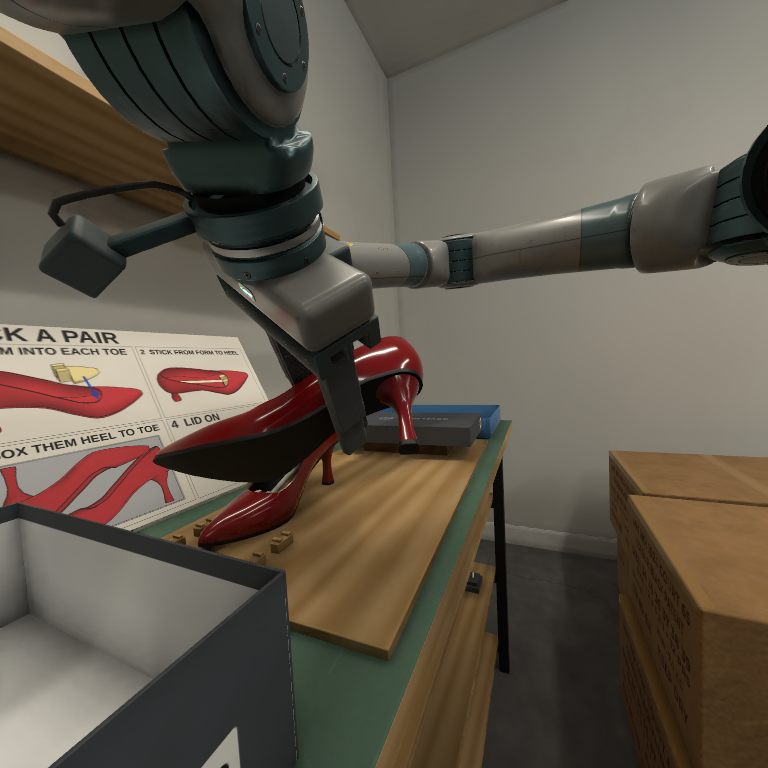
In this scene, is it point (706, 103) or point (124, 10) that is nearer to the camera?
point (124, 10)

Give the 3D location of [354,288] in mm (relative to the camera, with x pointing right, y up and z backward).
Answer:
(-15, 49, -174)

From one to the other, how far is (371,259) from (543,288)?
1.427 metres

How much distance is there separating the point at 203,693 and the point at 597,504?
1935 mm

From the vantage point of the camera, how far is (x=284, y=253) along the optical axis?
0.175 m

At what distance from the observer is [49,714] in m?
0.191

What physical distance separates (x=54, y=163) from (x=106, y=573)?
67.7 cm

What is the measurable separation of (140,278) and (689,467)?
65.65 inches

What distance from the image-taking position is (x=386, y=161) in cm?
187.9

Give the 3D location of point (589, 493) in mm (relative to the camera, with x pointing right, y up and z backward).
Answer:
(1003, -534, -1651)

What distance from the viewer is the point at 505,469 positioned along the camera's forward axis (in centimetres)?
180.5

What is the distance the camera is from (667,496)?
936 millimetres

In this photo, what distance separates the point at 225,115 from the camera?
0.126 m

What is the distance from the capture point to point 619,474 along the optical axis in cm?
122.3

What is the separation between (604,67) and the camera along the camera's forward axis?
4.934 feet

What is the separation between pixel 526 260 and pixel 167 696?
2.045ft

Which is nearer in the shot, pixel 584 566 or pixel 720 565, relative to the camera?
pixel 720 565

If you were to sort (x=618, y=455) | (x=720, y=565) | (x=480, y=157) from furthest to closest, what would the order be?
(x=480, y=157)
(x=618, y=455)
(x=720, y=565)

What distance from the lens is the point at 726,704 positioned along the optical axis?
0.515 metres

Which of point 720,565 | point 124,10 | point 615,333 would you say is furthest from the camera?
point 615,333

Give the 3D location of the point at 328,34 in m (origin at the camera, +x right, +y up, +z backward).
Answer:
(-0.224, 1.412, -1.367)

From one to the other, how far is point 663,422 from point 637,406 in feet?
0.389

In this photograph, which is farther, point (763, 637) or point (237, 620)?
point (763, 637)
